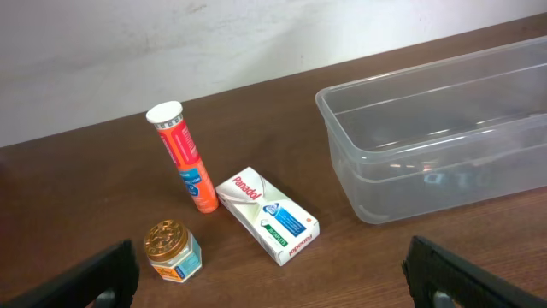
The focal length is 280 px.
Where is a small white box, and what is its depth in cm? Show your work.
Pixel: (282, 226)
Edges: (248, 228), (284, 195)
Apparent size = sqrt((284 - 248)^2 + (228 - 195)^2) = 49 px
True size ≈ 5.1 cm
Depth = focal length * true size / apparent size = 280 * 5.1 / 49 = 29.1 cm
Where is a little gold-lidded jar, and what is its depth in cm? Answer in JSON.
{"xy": [172, 247], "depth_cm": 24.3}
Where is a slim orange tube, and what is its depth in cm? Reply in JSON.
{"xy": [164, 115], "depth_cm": 25.5}
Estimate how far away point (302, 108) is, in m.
0.487
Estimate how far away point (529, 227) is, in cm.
24.7
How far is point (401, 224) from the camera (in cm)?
27.3
